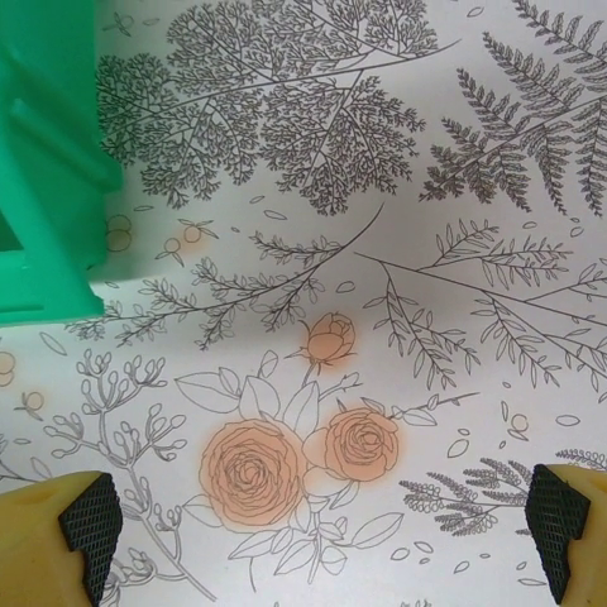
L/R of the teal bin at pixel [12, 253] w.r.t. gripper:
left
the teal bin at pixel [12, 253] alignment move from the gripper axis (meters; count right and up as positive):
-0.09, 0.02
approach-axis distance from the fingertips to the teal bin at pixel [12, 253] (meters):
0.07
